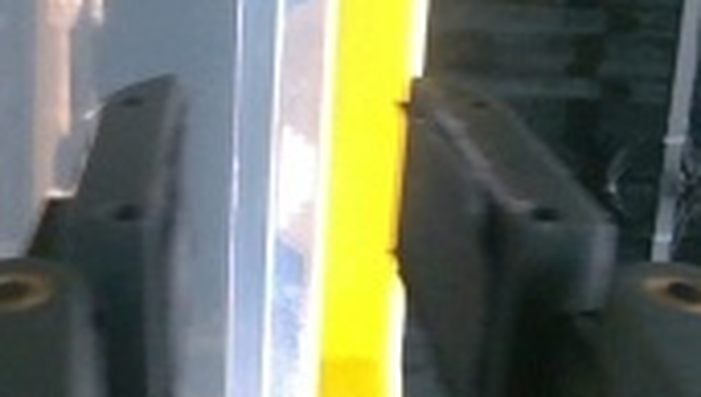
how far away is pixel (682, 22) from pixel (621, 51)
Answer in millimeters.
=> approx. 149 mm
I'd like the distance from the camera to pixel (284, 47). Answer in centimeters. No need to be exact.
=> approx. 10 cm
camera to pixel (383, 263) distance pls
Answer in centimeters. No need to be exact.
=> approx. 15 cm
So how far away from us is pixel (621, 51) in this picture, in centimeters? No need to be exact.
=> approx. 211 cm
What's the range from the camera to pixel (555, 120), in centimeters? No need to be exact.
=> approx. 212 cm
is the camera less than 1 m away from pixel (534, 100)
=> no
